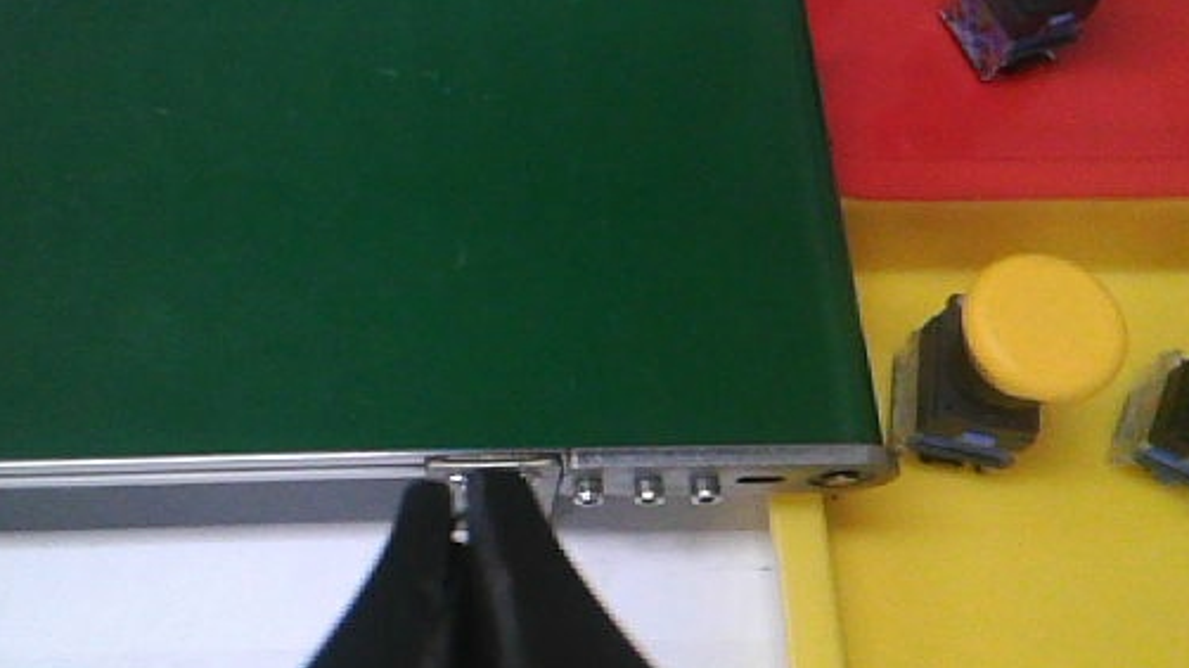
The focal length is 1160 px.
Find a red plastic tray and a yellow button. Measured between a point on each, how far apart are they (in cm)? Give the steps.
Red plastic tray: pixel (1123, 117), depth: about 39.0 cm
Yellow button: pixel (1045, 330), depth: about 28.0 cm
Offset in the image plane: about 10.2 cm
Depth offset = 39.0 - 28.0 = 11.0 cm
Total distance = sqrt(offset in the image plane^2 + depth offset^2) = sqrt(10.2^2 + 11.0^2) = 15.0 cm
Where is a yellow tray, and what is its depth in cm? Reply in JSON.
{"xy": [1007, 638], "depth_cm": 32.1}
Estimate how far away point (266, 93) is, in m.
0.319
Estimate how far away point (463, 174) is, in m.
0.309
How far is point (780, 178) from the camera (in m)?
0.309
